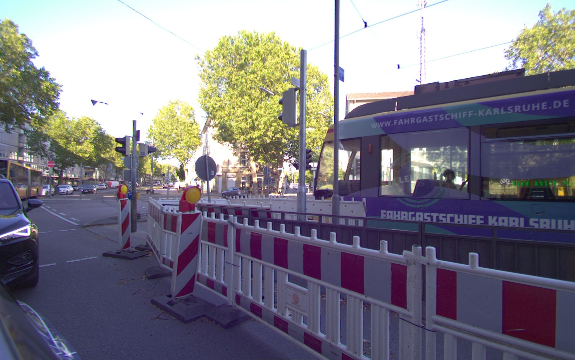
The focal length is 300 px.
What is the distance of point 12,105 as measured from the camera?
33177 mm

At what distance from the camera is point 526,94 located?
4.78m

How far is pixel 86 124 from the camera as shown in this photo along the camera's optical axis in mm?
65221

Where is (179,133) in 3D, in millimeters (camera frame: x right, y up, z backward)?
(-20064, 8637, -57913)

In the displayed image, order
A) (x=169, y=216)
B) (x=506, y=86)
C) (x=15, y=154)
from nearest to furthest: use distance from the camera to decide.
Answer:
(x=169, y=216)
(x=506, y=86)
(x=15, y=154)

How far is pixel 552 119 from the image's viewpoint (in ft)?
15.1

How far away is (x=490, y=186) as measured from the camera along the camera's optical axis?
16.4 ft

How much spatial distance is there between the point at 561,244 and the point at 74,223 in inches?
550

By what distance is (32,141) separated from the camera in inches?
2337

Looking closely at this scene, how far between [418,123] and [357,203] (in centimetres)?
188

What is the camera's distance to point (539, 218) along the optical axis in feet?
15.2

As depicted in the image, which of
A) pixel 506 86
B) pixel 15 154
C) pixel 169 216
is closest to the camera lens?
pixel 169 216

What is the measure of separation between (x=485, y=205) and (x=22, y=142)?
84.2 m

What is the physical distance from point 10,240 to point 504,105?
7489 millimetres

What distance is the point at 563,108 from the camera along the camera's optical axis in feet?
14.8

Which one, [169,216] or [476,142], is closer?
[169,216]

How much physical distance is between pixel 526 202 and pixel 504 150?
863mm

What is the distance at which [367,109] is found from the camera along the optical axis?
21.6ft

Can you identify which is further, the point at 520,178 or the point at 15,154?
the point at 15,154

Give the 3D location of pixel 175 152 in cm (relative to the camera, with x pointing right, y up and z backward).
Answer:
(-2103, 500, -5847)

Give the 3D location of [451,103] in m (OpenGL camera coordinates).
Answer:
(3.08, 1.34, -5.46)

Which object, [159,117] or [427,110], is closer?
[427,110]

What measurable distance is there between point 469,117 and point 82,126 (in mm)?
75697
